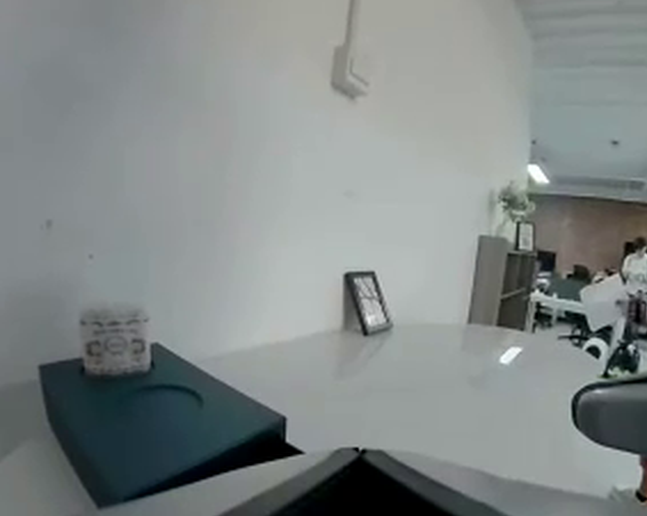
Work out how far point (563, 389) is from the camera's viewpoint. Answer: That's 52.4 centimetres.
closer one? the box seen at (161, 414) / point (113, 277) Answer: The box seen at (161, 414), I think.
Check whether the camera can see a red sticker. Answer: No.
